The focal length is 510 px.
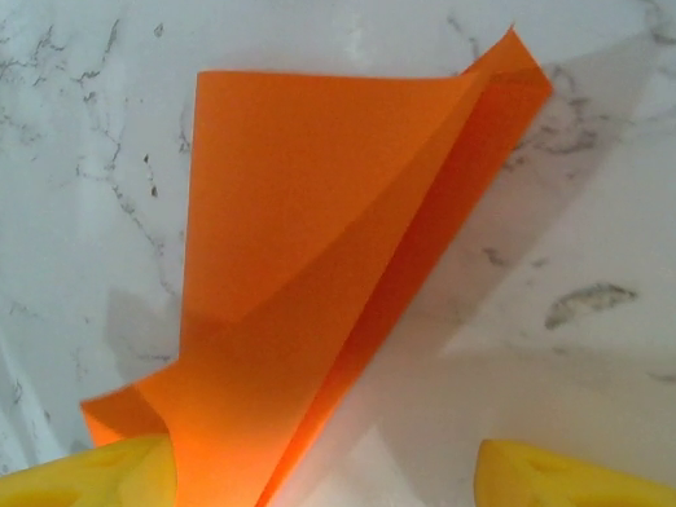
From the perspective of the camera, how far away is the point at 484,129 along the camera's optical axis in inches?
3.60

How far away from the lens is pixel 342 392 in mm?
114

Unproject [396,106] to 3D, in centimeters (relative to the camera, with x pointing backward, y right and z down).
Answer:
(-10.0, 1.1, -2.9)

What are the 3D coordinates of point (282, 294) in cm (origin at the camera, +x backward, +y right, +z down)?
(-11.7, -1.3, 0.9)

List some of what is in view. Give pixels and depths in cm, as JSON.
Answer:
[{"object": "paper", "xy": [298, 250], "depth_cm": 11.4}]

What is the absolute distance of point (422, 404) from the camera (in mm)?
104

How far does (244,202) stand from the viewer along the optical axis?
12.3cm

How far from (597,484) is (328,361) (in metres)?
0.06

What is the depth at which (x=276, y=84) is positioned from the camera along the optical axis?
0.12 m

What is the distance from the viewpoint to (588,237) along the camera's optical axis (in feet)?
0.28

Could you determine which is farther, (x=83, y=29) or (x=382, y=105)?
(x=83, y=29)

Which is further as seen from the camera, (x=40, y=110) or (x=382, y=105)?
(x=40, y=110)

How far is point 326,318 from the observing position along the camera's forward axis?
0.11 metres

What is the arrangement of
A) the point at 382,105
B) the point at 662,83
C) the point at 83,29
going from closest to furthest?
the point at 662,83 → the point at 382,105 → the point at 83,29

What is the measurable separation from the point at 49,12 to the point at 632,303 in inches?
7.64

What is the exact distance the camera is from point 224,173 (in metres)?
0.13

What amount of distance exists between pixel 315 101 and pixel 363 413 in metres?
0.07

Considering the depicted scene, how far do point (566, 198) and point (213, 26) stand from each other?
0.10 meters
